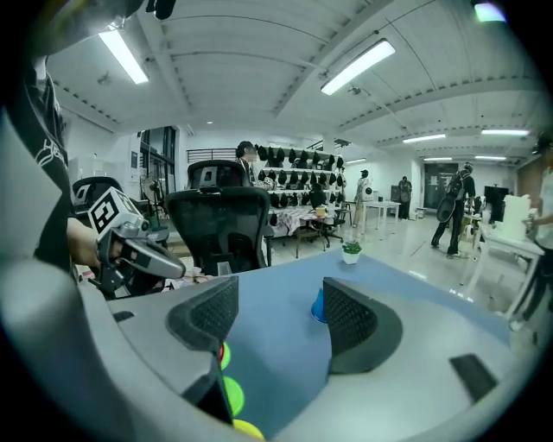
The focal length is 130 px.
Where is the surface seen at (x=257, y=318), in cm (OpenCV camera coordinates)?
(-4.8, 23.3, 25.1)

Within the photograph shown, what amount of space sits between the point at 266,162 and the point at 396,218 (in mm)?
3369

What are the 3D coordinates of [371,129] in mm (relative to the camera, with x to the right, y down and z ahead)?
(2736, -2586, 2937)

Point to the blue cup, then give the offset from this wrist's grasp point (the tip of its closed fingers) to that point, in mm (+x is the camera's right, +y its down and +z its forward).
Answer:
[317, 306], offset (91, 144, 142)

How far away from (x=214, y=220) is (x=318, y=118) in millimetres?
3698

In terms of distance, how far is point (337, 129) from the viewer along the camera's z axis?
3.221 meters

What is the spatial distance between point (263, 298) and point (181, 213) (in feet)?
1.806

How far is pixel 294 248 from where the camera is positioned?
229.4 cm

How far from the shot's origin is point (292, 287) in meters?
0.356

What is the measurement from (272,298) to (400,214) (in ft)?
19.142

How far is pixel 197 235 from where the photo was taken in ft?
2.067

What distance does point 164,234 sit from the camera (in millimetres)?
812

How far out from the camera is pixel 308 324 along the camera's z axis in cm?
23.2

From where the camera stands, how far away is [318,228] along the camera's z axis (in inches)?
94.13

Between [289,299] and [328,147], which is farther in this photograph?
[328,147]

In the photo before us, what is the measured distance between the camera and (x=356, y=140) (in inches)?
141.32

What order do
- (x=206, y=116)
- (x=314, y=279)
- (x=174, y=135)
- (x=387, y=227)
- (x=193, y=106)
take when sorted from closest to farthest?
(x=314, y=279)
(x=193, y=106)
(x=206, y=116)
(x=387, y=227)
(x=174, y=135)
